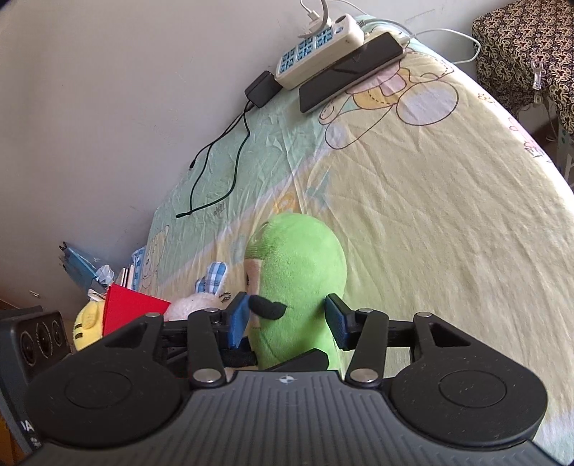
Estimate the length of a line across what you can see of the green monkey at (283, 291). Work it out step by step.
Real span ≈ 5.4 cm
Edges: (247, 291), (343, 291)
Span in pixels = 343 − 247 = 96 px
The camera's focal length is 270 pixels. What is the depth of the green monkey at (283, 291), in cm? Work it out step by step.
Depth = focal length × real span ÷ span in pixels = 270 × 5.4 ÷ 96 = 15.2 cm
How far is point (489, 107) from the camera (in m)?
0.16
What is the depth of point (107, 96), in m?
0.44
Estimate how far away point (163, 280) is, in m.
0.49
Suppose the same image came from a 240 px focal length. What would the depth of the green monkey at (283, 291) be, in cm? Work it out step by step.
Depth = focal length × real span ÷ span in pixels = 240 × 5.4 ÷ 96 = 13.5 cm
